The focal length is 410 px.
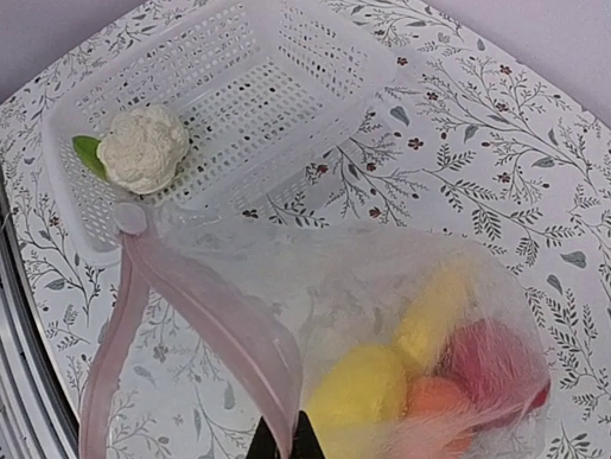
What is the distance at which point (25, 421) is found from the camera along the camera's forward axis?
340mm

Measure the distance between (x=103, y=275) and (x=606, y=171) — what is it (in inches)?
23.60

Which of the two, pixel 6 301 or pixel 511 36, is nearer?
pixel 6 301

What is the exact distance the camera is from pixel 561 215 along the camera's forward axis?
1.232 ft

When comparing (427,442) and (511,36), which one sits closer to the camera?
(427,442)

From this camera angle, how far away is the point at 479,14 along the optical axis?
0.500 metres

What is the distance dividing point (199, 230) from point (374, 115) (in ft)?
0.789

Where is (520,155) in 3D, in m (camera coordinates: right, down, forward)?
(0.247, -0.082, 0.414)

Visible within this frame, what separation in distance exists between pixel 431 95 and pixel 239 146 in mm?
245

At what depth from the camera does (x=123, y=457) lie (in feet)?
1.098

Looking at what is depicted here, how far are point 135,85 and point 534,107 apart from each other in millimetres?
502

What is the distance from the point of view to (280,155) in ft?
1.100

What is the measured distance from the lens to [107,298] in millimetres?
399

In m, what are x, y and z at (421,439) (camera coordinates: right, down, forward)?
(0.090, 0.158, 0.270)

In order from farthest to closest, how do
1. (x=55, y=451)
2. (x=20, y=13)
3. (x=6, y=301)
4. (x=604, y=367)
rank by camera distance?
(x=20, y=13) → (x=6, y=301) → (x=55, y=451) → (x=604, y=367)

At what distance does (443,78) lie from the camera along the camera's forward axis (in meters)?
0.478

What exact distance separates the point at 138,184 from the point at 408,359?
323 mm

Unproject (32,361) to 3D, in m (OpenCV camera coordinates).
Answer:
(-0.310, 0.154, 0.373)

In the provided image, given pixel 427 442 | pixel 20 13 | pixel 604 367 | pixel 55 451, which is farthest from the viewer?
pixel 20 13

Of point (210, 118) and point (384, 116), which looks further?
point (210, 118)

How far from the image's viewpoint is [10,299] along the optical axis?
0.413 m

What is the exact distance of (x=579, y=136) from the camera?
0.415 meters

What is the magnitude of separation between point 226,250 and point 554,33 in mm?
492
